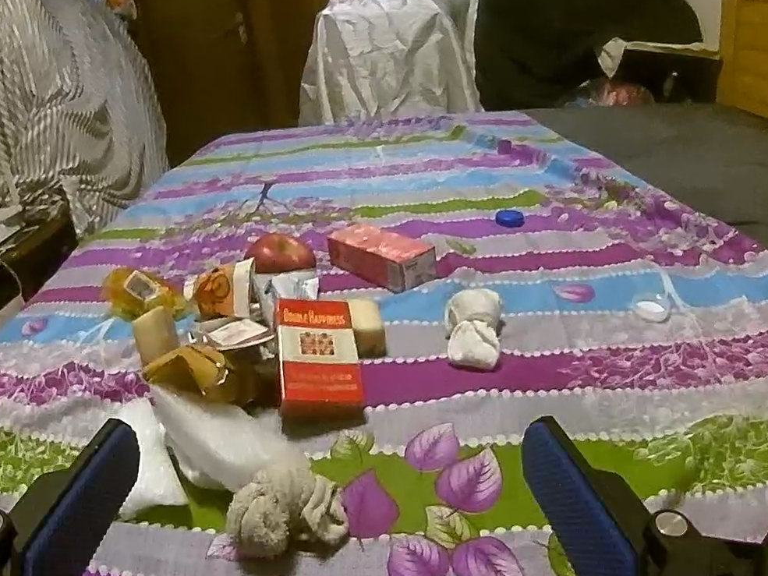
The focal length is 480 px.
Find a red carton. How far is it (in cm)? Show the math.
Location: (320, 369)
Edge pixels: (279, 363), (359, 358)
Apparent size = sqrt((359 - 279)**2 + (363 - 358)**2) = 80 px
Physical size ~ 5.7 cm
Distance = focal length * physical size / apparent size = 480 * 5.7 / 80 = 34.2 cm
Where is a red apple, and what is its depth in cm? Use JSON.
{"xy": [281, 251], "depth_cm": 48.9}
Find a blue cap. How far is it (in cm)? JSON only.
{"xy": [508, 220], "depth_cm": 60.3}
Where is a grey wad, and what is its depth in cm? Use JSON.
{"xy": [284, 506], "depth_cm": 21.4}
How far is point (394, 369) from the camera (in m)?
0.37
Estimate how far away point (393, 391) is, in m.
0.34
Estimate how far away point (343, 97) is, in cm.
168.3
